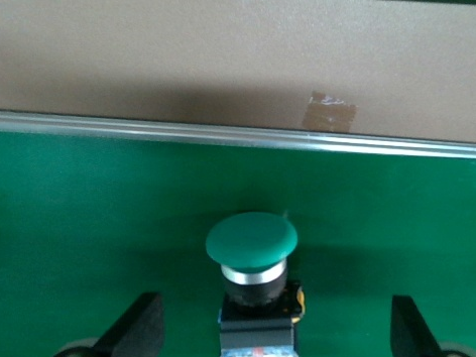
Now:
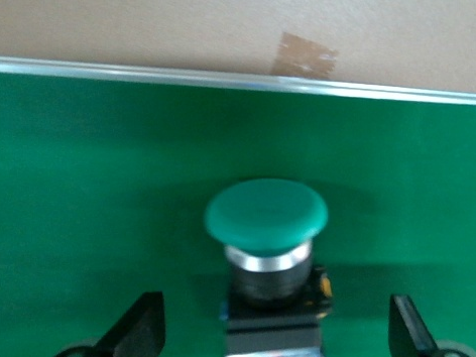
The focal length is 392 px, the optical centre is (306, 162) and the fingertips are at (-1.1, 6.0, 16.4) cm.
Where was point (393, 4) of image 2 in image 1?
[403, 68]
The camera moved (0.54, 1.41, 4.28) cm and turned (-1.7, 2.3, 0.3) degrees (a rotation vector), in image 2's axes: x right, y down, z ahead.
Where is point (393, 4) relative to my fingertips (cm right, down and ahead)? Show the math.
Match in image 1: (403, 68)
Lens distortion: small
Without the rotation = (403, 68) rotated by (1.7, -2.3, -0.3) degrees = (387, 56)
Disparity in y = 56 - 4 = 52 px
Pixels from centre = 56 - 162 = -106 px
Depth = (focal length * move down - pixels from centre * move ahead) / disparity = (392 * 1.41 - (-106) * 4.28) / 52 = (552.72 - (-453.68)) / 52 = 1006.4 / 52 = 19.4 cm
Right of the camera = (x - centre x) * depth / focal length = (393 - 306) * 19.4 / 392 = 4.3 cm
Down from the camera = (y - centre y) * depth / focal length = (4 - 162) * 19.4 / 392 = -7.8 cm
Offset = (right, down, depth) - fingertips = (4.3, -7.8, 19.4) - (-1.1, 6.0, 16.4) = (5.4, -13.8, 3.0) cm
Between the fingers? no
